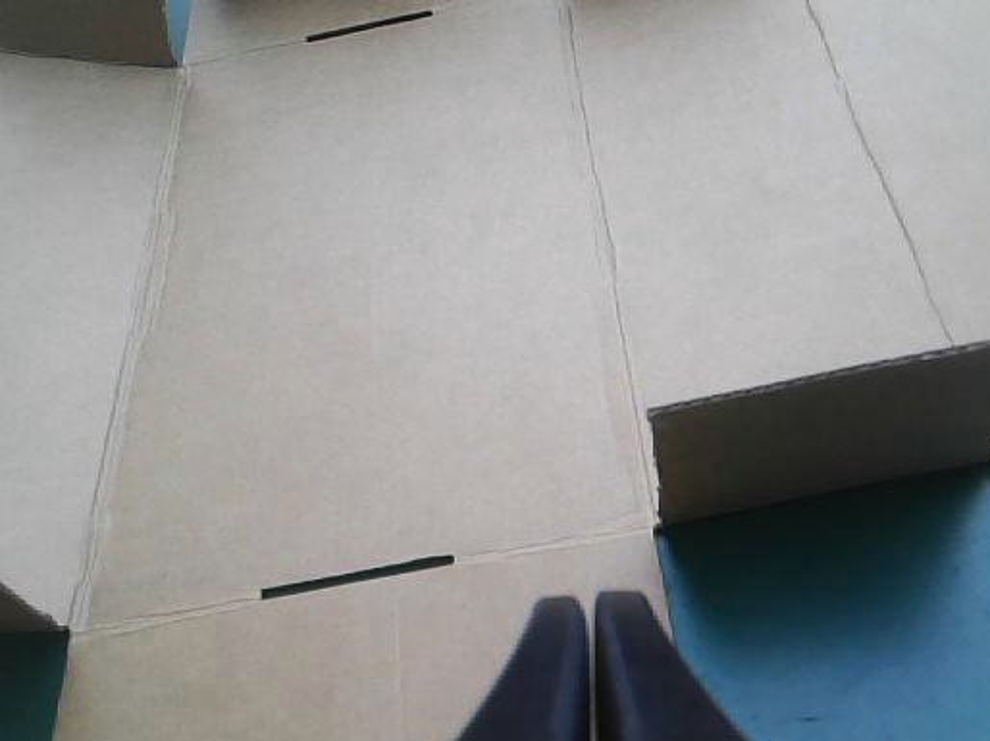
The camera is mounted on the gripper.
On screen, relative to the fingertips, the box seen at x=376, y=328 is higher.
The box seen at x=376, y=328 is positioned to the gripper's left.
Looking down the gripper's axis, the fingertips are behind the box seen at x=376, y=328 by 0.225 m.
